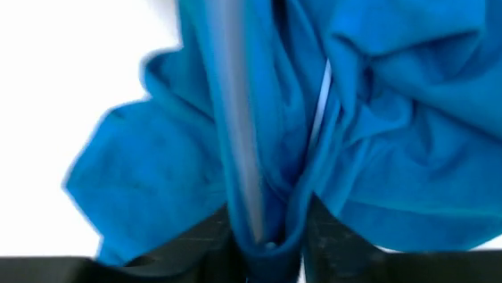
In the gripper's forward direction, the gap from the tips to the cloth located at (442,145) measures 1.9 cm.
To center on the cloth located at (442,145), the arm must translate right.
